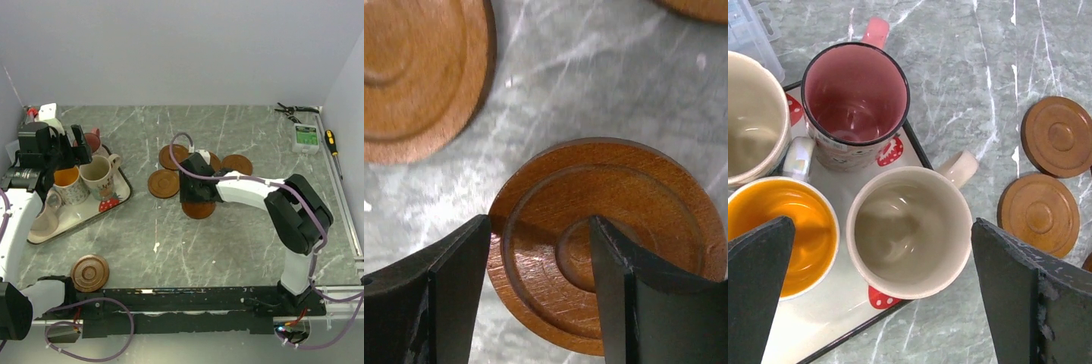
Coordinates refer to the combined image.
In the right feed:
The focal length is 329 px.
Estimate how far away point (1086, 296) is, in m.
0.063
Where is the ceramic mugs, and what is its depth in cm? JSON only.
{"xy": [909, 231], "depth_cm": 35.4}
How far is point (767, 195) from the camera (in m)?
0.272
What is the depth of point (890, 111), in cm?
31.0
